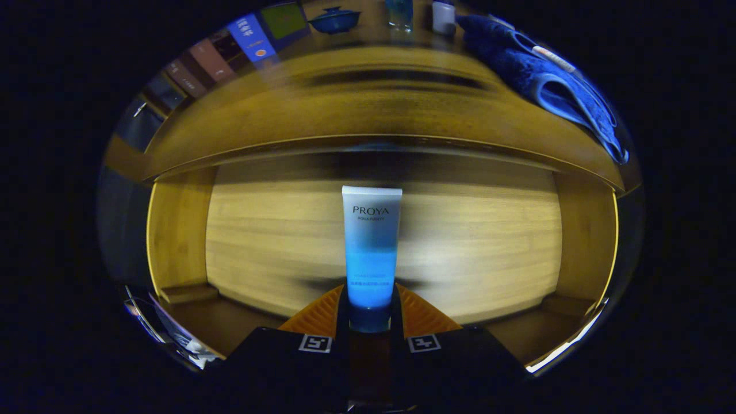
The width of the blue tube is 31 mm.
Comparing the blue tube with the open wooden drawer, the nearer to the camera is the blue tube.
